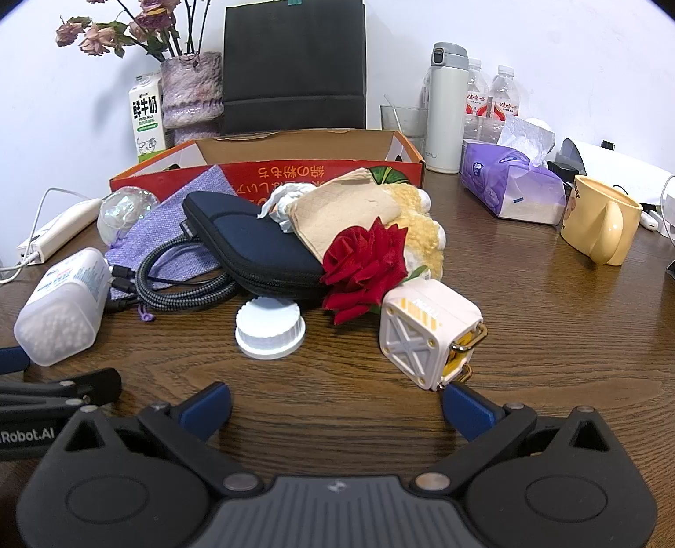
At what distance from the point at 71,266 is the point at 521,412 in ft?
0.886

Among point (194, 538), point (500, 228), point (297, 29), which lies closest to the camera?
point (194, 538)

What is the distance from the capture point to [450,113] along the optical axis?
466 millimetres

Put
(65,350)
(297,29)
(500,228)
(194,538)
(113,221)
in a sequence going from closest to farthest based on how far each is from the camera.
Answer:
(194,538) → (65,350) → (113,221) → (500,228) → (297,29)

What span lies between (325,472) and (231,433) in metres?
0.048

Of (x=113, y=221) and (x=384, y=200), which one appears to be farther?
(x=113, y=221)

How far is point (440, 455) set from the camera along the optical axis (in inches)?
4.88

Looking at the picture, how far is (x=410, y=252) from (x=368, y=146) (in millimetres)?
333

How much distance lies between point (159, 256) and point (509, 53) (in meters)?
0.694

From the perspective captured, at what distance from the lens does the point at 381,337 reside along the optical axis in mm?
172

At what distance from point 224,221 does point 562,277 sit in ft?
0.933

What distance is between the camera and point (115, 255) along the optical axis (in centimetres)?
25.5

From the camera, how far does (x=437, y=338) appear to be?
0.135m

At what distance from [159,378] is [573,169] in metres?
0.758

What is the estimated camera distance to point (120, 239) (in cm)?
26.0

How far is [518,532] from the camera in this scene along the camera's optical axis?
3.4 centimetres

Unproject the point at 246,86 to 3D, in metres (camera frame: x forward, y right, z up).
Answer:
(0.499, -0.158, 0.337)

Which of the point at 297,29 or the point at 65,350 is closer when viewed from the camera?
the point at 65,350

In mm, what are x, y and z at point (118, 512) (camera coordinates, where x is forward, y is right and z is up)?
(35, -38, -40)

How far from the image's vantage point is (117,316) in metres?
0.204

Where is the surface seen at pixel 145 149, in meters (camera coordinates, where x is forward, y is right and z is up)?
(0.580, -0.406, 0.279)

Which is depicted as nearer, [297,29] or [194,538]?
[194,538]

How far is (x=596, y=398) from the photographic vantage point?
0.458ft
